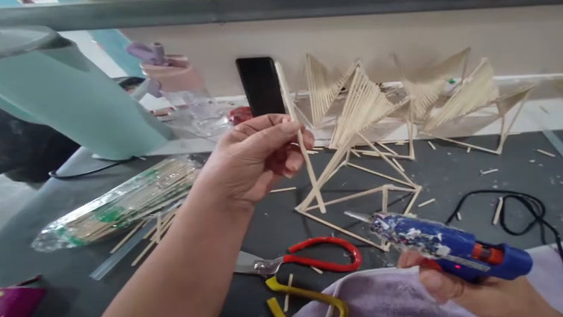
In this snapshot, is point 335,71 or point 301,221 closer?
point 301,221

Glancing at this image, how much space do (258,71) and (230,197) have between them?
43.2cm

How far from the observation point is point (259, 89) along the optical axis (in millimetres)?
560

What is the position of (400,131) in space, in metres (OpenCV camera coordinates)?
(0.262, -0.079, 0.489)

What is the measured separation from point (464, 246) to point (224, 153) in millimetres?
202

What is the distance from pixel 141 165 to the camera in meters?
0.563

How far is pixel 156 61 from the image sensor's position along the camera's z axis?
471 millimetres

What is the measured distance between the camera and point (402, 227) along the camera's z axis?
0.473ft

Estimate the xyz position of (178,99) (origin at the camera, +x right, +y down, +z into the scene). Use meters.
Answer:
(-0.180, -0.140, 0.518)

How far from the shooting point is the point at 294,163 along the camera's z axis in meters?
0.206

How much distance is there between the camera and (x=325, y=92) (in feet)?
1.704

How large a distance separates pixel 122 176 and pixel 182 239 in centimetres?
38.9

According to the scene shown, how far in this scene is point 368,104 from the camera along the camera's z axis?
439mm

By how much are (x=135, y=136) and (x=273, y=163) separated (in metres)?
0.422

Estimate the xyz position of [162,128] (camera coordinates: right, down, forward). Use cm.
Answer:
(-24.3, -7.9, 59.9)

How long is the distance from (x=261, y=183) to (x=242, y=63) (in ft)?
1.397

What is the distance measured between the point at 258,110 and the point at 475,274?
546mm

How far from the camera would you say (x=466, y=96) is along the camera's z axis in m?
0.400

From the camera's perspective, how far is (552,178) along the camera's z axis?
31.9 cm
